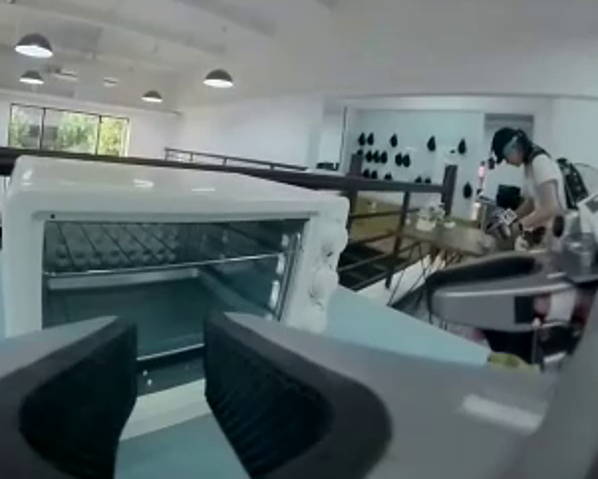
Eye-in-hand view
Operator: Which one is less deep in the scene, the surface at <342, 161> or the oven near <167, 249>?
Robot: Closer: the oven near <167, 249>
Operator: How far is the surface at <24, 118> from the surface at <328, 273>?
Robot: Roughly 19.3 ft in a straight line.
